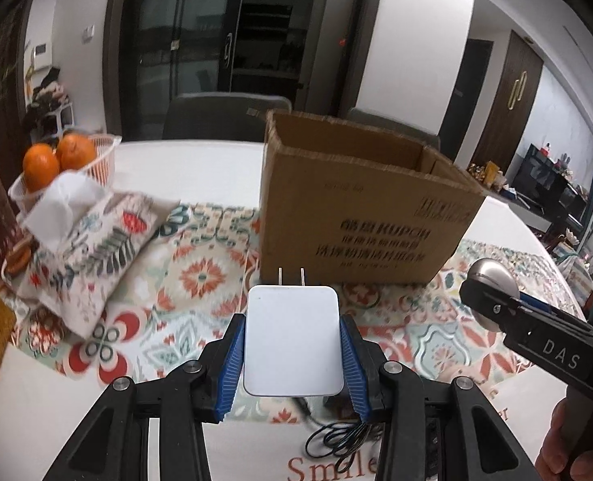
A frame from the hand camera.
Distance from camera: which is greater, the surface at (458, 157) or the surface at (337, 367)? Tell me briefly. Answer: The more distant is the surface at (458, 157).
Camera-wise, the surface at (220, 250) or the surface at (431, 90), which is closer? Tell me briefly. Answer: Pretty sure it's the surface at (220, 250).
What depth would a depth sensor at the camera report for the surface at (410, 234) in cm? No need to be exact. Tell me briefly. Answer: Close to 23 cm.
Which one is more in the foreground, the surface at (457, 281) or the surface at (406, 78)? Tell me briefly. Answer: The surface at (457, 281) is the nearer one.
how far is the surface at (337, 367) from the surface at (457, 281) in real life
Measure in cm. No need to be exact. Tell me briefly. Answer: They're about 33 cm apart.
